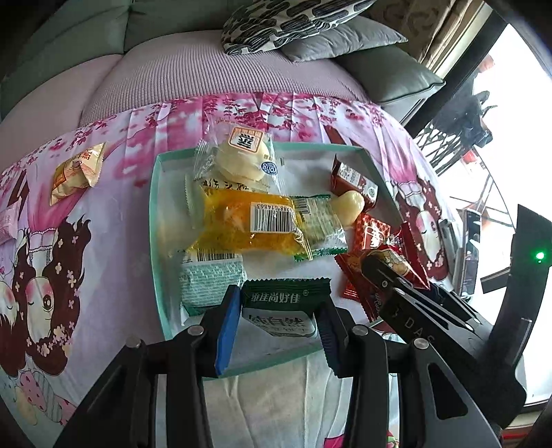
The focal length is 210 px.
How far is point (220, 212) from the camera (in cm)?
16.3
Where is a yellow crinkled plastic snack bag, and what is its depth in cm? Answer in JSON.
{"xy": [240, 221], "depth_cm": 16.4}
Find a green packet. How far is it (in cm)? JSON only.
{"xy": [280, 307], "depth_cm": 10.5}
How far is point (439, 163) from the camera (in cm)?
103.3
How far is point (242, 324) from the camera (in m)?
0.18
